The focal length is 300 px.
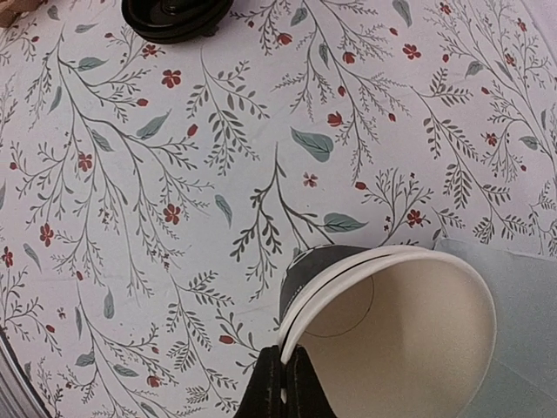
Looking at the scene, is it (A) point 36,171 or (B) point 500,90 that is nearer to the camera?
(A) point 36,171

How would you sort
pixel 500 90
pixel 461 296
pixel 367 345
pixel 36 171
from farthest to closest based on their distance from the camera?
pixel 500 90
pixel 36 171
pixel 367 345
pixel 461 296

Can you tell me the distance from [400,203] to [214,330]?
171 mm

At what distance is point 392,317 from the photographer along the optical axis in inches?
5.68

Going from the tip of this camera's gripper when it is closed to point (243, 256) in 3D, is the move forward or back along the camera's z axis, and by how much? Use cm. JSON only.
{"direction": "forward", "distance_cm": 11.4}

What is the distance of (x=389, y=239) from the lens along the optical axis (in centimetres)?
21.3

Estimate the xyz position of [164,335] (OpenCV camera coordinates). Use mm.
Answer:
(-90, 100, 204)

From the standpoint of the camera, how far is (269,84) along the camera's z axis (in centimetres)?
20.9

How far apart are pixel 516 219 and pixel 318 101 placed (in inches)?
8.53

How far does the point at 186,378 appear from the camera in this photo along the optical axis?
20.5cm

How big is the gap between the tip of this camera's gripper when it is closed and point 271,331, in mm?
122

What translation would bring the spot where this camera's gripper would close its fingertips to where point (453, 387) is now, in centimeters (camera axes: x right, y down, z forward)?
(7.2, 2.4, 0.1)

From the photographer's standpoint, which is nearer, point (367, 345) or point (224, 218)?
point (367, 345)

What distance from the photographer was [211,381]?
0.21 m

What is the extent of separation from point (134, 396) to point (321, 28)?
13.84 inches

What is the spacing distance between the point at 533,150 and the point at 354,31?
0.711 feet

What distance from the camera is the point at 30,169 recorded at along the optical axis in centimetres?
19.7

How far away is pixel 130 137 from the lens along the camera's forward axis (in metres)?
0.20

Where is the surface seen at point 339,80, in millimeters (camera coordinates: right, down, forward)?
(46, -97, 212)

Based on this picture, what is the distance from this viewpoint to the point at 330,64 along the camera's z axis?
0.693 ft

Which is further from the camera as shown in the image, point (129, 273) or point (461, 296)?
point (129, 273)

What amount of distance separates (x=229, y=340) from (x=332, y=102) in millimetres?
195

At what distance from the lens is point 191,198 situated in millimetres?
206

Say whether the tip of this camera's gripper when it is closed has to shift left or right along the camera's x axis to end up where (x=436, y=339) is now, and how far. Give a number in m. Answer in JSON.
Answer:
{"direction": "right", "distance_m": 0.068}

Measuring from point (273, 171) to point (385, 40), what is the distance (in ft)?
0.49

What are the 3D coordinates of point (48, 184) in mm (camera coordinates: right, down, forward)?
(-197, -19, 199)

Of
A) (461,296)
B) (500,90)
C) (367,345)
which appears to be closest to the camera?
(461,296)
